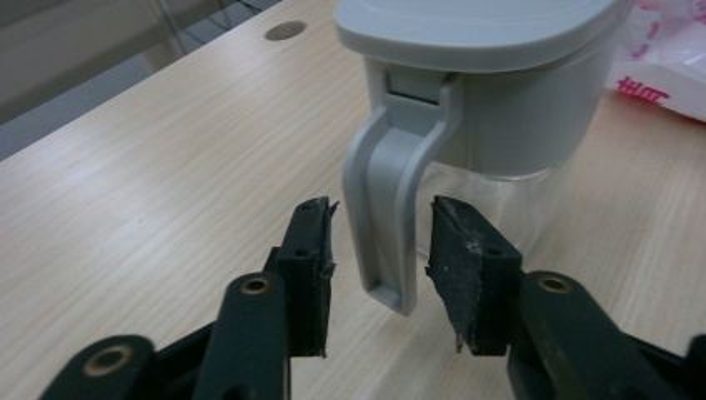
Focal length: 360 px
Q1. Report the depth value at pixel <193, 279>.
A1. ~20 cm

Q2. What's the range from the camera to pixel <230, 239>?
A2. ~21 cm

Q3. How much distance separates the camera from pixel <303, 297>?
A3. ~7 cm

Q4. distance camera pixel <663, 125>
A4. ~21 cm

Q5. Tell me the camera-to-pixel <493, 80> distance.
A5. ~10 cm

